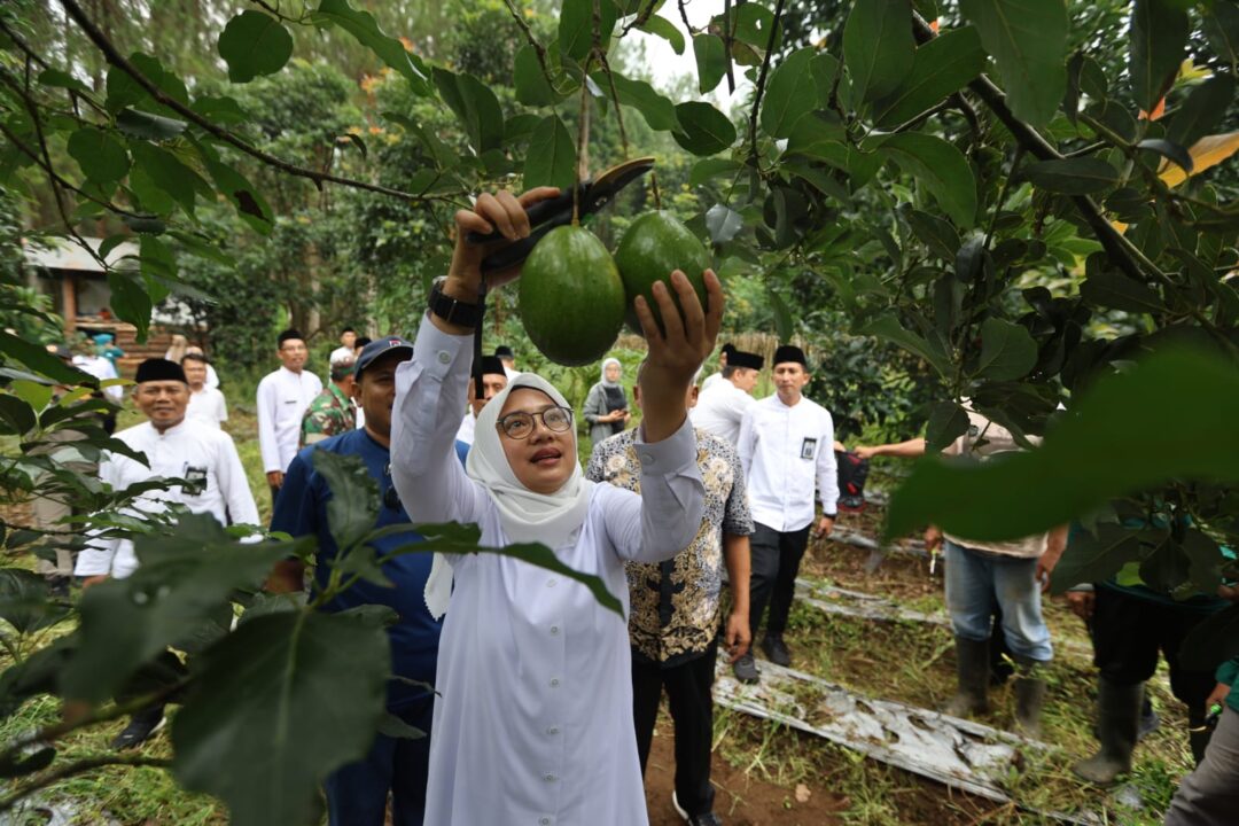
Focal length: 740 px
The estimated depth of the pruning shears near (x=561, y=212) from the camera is 0.78 metres.
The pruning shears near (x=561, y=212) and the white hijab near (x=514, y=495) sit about 0.60 metres from each other.
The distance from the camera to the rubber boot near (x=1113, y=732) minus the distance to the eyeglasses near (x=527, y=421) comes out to 0.67 metres.
